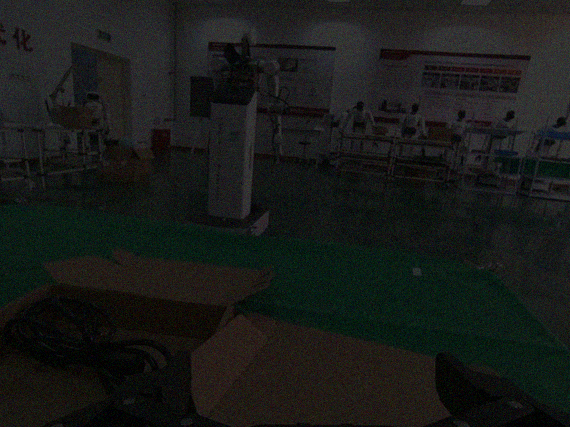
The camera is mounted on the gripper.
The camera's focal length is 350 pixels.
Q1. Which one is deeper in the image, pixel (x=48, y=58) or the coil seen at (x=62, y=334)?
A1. pixel (x=48, y=58)

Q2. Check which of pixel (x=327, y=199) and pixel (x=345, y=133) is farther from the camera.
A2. pixel (x=345, y=133)

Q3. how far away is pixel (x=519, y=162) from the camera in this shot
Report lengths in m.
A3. 5.23m

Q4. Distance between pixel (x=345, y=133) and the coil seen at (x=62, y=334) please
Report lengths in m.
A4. 6.04m

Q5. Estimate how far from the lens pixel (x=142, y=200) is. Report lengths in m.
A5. 3.96m

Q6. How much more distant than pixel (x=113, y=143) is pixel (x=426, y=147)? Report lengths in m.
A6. 0.84m

